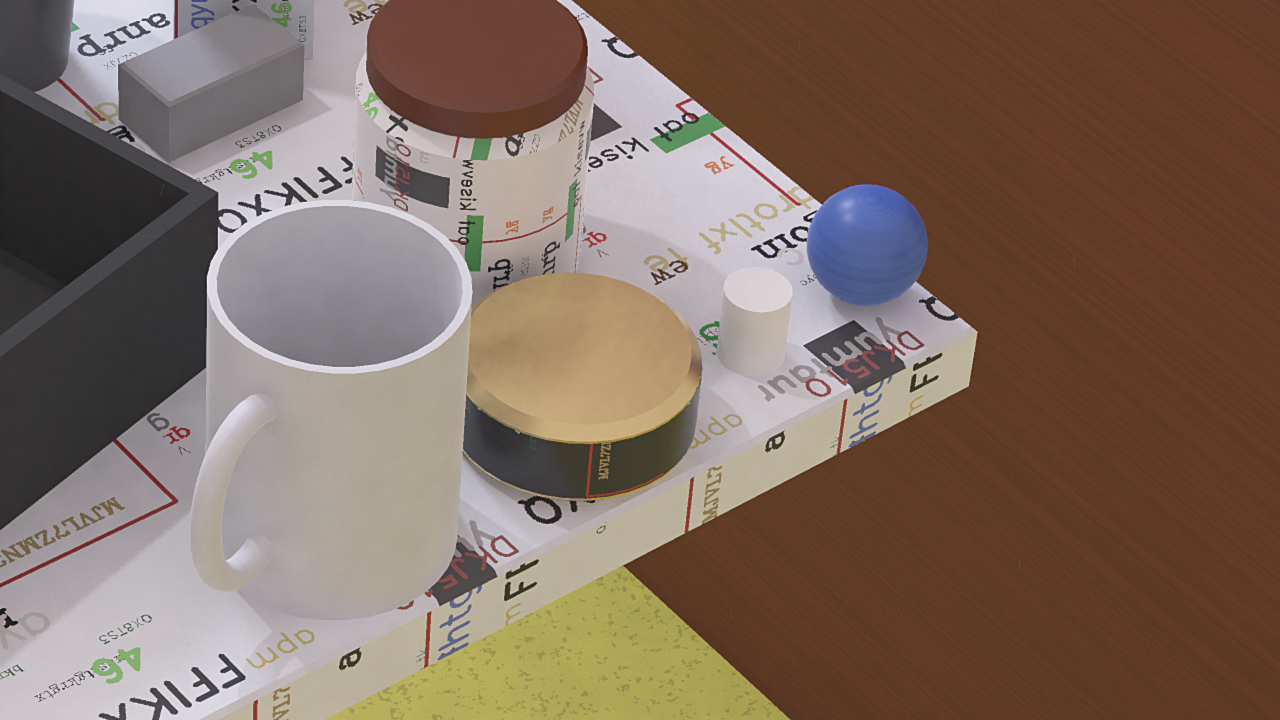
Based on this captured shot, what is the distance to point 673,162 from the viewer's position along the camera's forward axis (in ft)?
5.336

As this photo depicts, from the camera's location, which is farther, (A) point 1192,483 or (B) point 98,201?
(A) point 1192,483

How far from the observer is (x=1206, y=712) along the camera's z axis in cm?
198.0

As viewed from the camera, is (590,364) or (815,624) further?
(815,624)

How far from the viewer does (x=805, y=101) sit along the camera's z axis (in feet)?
6.704

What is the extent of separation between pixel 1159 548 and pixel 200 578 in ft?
2.079

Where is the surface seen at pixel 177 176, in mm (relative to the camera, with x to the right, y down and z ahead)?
(-155, -61, 1483)

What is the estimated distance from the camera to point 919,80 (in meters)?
1.967

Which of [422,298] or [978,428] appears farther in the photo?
[978,428]

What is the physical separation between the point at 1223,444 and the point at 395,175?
51.8cm

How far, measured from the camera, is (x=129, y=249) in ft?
4.770

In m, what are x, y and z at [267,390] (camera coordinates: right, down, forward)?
(-0.116, 0.009, 1.379)

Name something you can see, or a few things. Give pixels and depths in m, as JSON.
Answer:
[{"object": "block", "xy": [210, 82], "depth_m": 1.597}, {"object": "ball", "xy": [867, 245], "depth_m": 1.544}]

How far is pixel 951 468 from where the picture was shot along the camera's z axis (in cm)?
206.5

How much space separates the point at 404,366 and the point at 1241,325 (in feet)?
1.904

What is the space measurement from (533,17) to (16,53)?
0.210 m

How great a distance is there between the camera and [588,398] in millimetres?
1475

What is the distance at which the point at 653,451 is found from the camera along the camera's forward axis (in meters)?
1.481
